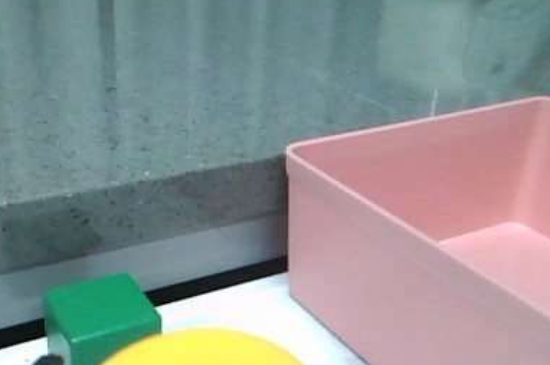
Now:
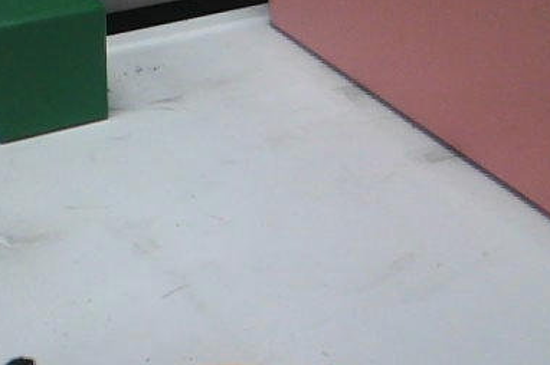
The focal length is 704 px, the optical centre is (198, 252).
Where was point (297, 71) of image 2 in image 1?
[311, 341]
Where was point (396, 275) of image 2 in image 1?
out of view
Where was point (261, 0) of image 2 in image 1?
[280, 271]
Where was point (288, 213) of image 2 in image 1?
out of view
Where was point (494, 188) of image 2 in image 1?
out of view
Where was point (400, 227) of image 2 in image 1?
out of view
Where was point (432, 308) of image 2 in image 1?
out of view
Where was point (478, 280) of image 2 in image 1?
out of view
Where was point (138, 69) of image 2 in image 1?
hidden
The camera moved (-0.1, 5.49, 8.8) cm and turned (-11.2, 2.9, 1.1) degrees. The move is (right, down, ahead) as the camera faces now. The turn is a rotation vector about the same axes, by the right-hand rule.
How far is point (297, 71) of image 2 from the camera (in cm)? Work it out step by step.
Match in image 1: (311, 341)
Lens distortion: small
Without the rotation = (311, 341) rotated by (11.2, -2.9, -1.1) degrees = (274, 201)
Shift in y = 201 - 71 = 130 px
Pixels from centre = 201 - 252 = -51 px
Depth = (focal length * move down - pixels from centre * move ahead) / shift = (704 * 5.49 - (-51) * 8.8) / 130 = (3864.96 - (-448.8)) / 130 = 4313.76 / 130 = 33.2 cm
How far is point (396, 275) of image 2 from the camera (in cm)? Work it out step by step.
Match in image 1: out of view, so can't triangulate
Depth ≈ 23.6 cm
